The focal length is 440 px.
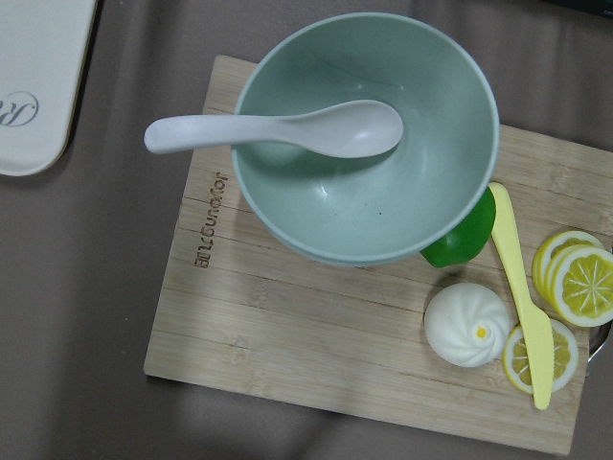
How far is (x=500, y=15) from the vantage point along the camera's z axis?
1.156 ft

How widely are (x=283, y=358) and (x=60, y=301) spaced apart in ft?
0.555

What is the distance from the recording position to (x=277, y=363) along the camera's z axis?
0.328 meters

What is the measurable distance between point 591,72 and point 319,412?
34.6 centimetres

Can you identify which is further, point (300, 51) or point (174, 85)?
point (174, 85)

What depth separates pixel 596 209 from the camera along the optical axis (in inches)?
13.70

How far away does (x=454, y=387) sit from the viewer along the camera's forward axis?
33.9 centimetres

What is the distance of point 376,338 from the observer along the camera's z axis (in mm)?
334

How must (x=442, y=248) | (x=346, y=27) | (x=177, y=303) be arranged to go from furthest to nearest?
(x=177, y=303) > (x=442, y=248) > (x=346, y=27)

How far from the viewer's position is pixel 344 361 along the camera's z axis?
0.332 metres

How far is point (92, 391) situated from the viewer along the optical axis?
327 millimetres

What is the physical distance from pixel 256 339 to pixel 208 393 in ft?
0.183

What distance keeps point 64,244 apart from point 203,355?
131 millimetres

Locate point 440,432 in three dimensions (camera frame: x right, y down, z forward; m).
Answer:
(0.103, 0.158, 0.343)

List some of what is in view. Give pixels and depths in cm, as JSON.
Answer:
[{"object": "tray", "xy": [38, 86], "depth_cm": 32.7}]

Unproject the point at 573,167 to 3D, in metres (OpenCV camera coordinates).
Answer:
(0.209, -0.048, 0.347)

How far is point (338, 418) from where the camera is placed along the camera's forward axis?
0.339 m

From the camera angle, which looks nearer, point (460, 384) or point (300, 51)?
point (300, 51)
